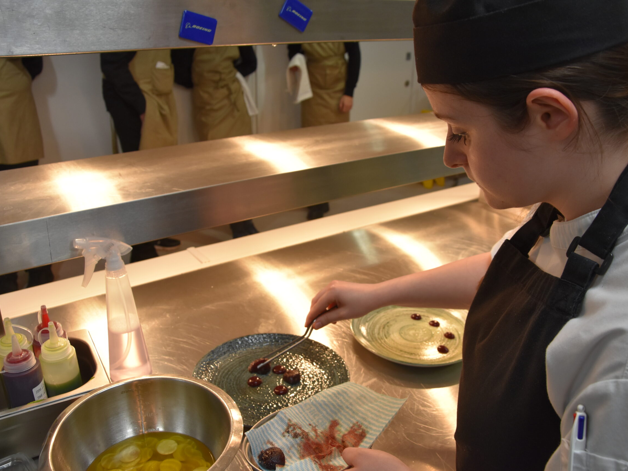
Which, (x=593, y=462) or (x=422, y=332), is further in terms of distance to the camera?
(x=422, y=332)

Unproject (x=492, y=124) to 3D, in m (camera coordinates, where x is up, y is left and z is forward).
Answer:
(0.16, -0.25, 0.74)

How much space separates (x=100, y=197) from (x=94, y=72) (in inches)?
148

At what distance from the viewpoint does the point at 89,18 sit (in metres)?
0.75

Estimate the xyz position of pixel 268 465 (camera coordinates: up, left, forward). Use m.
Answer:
(-0.38, 0.08, 0.88)

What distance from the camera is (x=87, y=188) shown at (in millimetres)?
985

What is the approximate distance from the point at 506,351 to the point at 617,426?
26cm

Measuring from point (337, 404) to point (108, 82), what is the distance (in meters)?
3.53

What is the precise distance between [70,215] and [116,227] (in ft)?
0.25

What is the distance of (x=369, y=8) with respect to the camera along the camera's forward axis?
103 centimetres

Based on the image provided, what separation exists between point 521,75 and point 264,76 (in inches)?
186

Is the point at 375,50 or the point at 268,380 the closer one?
the point at 268,380

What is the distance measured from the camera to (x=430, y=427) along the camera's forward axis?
3.44 ft

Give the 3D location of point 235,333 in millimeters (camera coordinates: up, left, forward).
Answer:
(-244, 195, 1316)

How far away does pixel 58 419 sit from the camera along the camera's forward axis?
813mm

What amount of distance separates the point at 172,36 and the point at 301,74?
3.95 metres

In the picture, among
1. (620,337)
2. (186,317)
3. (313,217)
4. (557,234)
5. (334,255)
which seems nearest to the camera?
(620,337)

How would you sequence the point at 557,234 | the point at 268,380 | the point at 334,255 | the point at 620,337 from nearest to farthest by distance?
the point at 620,337 < the point at 557,234 < the point at 268,380 < the point at 334,255

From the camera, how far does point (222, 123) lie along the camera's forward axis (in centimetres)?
448

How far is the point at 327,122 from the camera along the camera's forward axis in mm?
5002

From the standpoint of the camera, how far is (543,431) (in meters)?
0.80

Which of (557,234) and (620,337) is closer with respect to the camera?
(620,337)

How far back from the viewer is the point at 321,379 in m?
1.13
